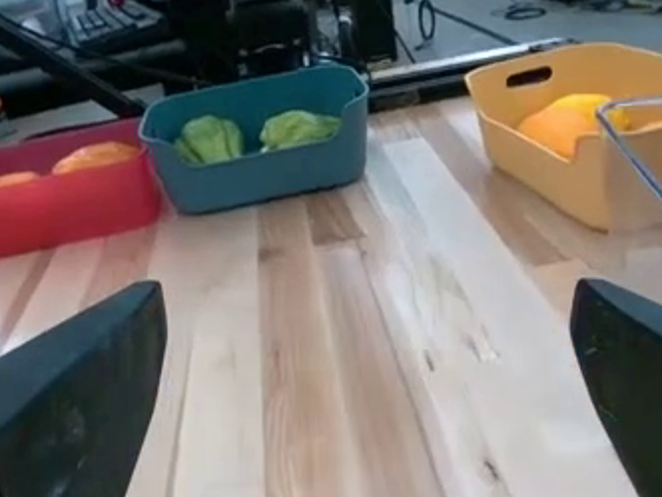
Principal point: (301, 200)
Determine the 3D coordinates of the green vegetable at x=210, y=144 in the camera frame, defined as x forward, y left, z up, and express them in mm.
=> 603, 92, 56
